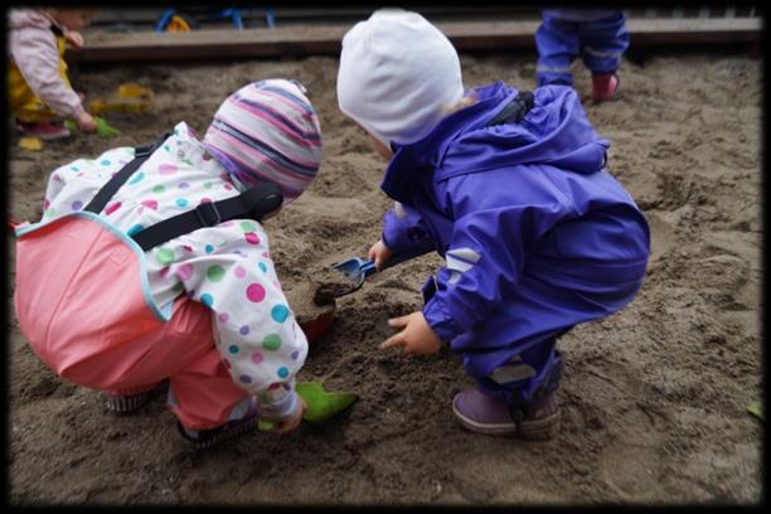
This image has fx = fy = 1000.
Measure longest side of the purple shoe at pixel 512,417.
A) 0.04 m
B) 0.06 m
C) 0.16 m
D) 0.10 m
C)
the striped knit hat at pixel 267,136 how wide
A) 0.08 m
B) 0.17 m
B)
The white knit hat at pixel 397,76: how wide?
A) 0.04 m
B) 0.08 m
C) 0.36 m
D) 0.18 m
D)
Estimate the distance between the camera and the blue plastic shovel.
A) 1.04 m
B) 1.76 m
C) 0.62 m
B)
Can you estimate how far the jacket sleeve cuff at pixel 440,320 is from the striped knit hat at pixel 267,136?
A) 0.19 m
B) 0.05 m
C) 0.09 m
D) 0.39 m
D)
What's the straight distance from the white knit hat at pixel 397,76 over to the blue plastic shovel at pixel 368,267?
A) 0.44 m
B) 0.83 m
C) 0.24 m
A)
